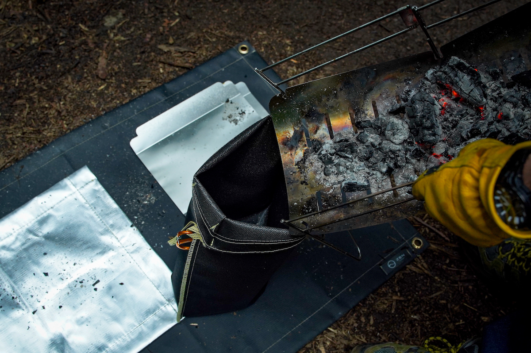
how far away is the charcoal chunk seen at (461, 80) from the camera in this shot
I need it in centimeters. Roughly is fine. 56 centimeters.
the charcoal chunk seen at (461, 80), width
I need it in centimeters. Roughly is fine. 4 centimeters.
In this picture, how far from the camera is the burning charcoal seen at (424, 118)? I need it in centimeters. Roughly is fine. 56 centimeters.
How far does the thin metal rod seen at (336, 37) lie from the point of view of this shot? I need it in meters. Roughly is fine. 0.52 meters.
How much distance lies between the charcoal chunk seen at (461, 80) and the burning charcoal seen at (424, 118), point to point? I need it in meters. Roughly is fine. 0.06 meters.
